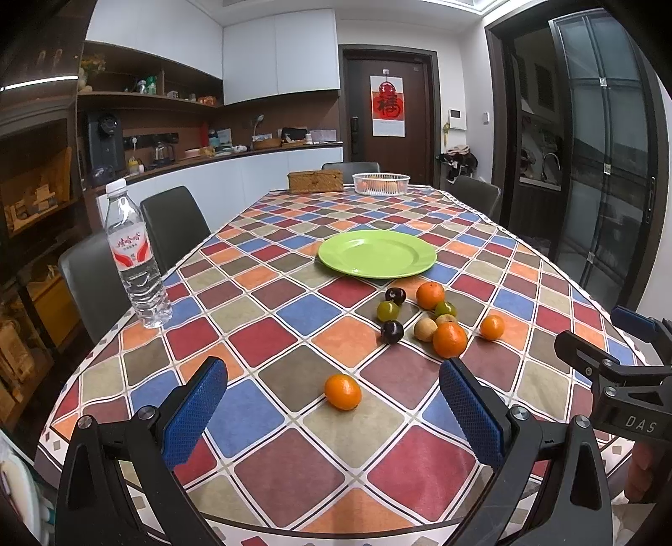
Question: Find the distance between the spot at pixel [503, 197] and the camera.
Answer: Approximately 173.9 centimetres.

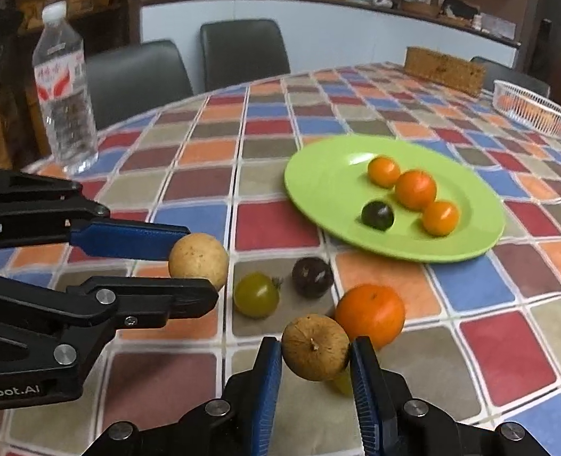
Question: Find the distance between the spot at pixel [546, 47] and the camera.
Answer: Approximately 139.7 centimetres.

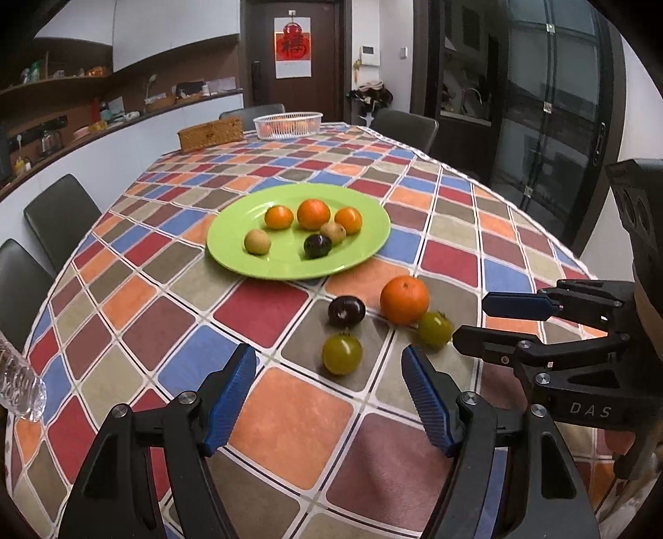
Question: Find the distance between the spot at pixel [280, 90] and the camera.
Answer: Approximately 181.6 centimetres.

